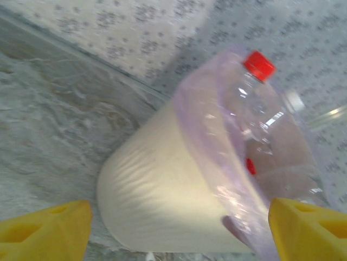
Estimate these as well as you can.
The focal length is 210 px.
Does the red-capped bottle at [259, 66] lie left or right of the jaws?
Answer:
right
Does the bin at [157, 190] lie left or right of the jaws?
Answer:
left
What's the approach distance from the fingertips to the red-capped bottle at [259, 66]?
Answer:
0.141 m
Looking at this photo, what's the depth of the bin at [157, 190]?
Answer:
0.254 m
